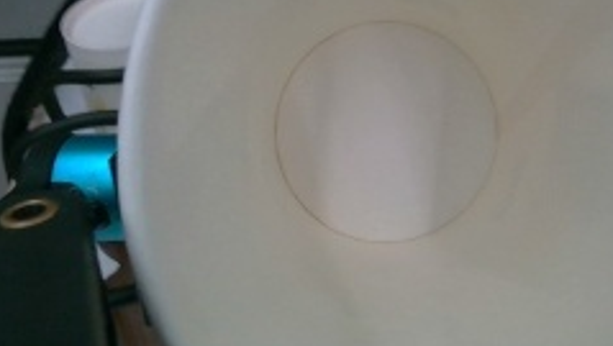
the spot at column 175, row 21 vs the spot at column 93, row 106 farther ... the spot at column 93, row 106
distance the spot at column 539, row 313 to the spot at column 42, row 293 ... 64 mm
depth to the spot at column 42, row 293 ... 55 mm
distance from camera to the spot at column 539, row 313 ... 80 mm
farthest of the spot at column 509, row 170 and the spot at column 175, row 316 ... the spot at column 509, row 170
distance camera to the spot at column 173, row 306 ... 65 mm
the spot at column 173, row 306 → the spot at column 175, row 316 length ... 1 mm
